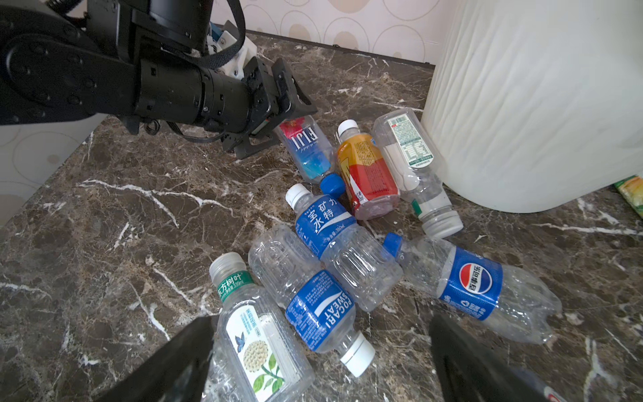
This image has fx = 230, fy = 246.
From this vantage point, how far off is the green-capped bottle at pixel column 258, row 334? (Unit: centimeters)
21.4 centimeters
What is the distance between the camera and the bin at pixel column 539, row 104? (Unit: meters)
0.164 meters
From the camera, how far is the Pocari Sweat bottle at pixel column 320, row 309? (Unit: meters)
0.213 meters
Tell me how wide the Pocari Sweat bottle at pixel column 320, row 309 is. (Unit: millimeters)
60 millimeters
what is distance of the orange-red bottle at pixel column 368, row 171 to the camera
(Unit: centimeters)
27.1 centimeters
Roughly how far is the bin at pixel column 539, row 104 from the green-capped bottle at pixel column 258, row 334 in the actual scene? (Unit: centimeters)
29.1 centimeters
